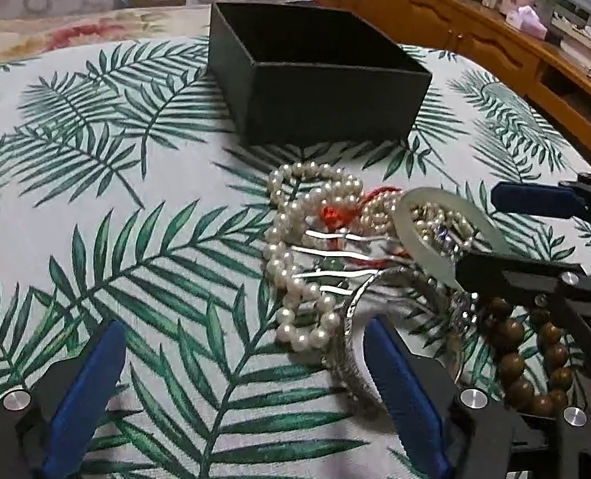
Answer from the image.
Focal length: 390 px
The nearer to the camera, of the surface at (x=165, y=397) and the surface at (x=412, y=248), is the surface at (x=165, y=397).
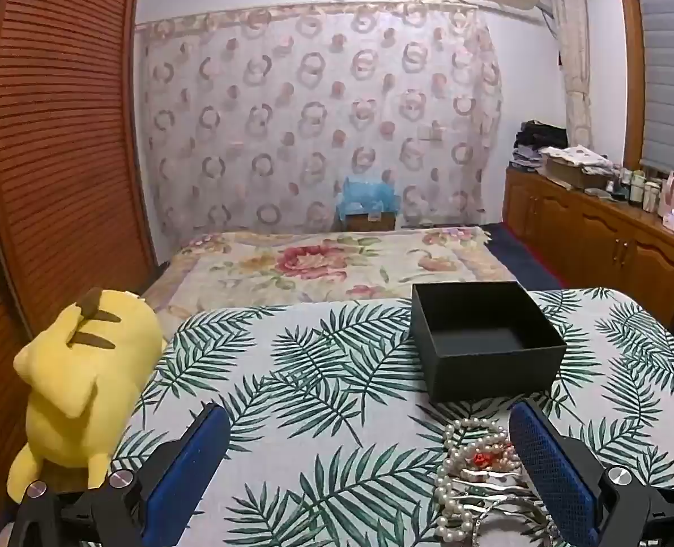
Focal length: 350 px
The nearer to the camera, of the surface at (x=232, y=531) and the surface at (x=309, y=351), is the surface at (x=232, y=531).
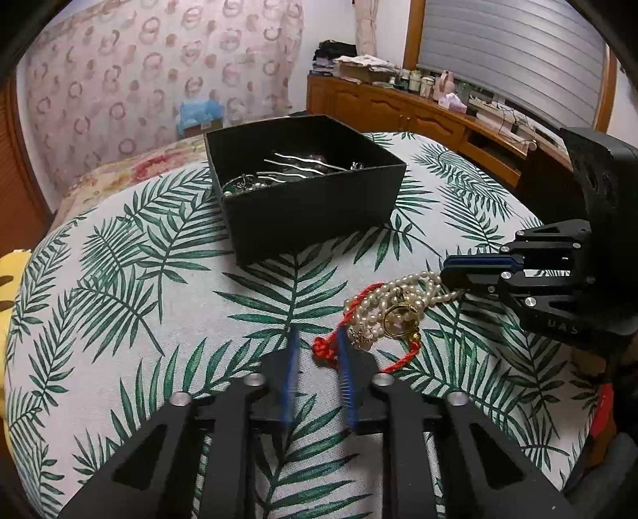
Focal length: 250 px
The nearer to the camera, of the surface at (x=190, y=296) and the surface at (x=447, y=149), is the surface at (x=190, y=296).
